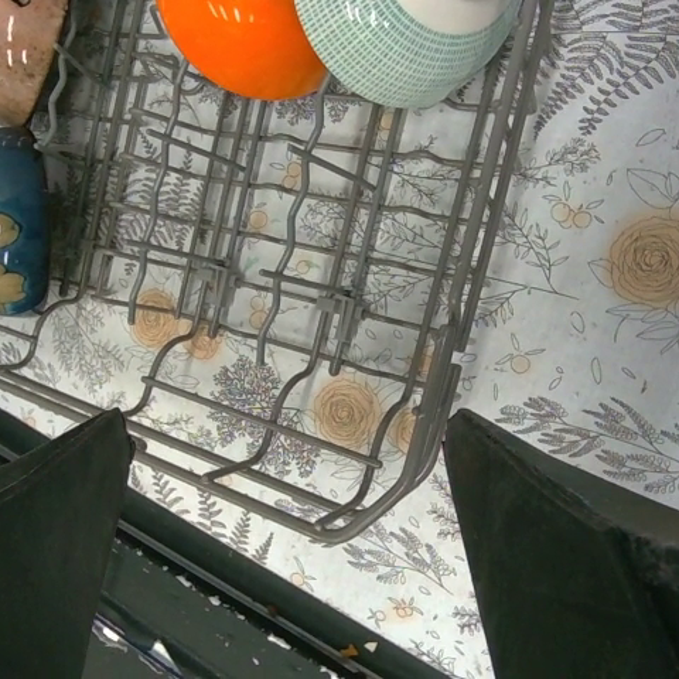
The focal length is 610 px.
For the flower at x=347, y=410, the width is 1.5 inches.
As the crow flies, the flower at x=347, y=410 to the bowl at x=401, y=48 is 7.3 inches.
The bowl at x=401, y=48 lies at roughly 10.1 inches from the camera.
